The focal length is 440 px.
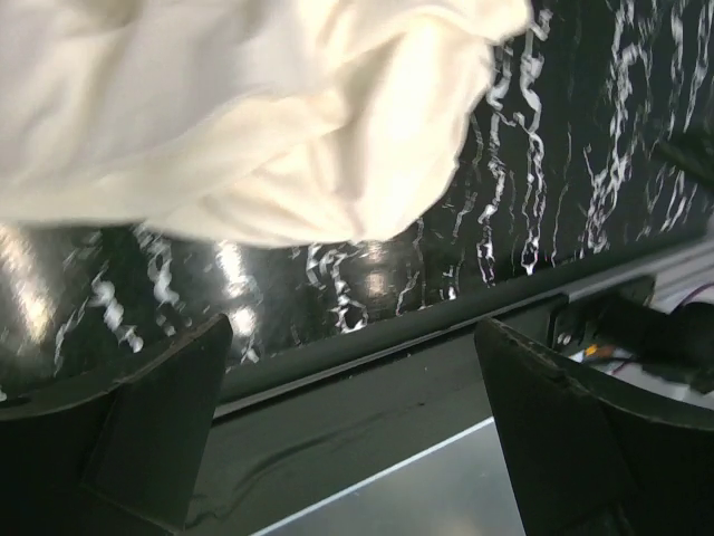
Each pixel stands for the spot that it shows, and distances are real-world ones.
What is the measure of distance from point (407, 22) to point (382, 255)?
6.72 inches

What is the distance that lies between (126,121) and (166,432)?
0.166 meters

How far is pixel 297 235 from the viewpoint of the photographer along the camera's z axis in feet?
0.966

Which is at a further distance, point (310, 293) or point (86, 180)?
point (310, 293)

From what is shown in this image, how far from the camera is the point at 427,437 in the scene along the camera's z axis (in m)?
0.452

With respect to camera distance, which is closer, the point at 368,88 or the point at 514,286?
the point at 368,88

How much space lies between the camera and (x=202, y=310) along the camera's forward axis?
0.301 meters

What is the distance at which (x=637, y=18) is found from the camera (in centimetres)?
42.4

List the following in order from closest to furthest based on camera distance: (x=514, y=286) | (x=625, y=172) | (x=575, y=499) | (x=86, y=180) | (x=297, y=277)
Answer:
(x=575, y=499) → (x=86, y=180) → (x=297, y=277) → (x=514, y=286) → (x=625, y=172)

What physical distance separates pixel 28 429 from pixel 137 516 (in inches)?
1.66

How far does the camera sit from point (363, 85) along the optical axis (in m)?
0.274

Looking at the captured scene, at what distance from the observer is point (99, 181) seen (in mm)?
225

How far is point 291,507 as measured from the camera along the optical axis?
0.389 metres

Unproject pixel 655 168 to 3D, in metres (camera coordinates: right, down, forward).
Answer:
(0.355, -0.125, 0.515)

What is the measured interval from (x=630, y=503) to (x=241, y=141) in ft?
0.771

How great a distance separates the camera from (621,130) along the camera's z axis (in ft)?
1.523

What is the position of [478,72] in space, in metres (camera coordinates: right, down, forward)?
(0.086, -0.144, 0.311)

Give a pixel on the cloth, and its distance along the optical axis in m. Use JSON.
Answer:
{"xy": [257, 112], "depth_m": 0.244}
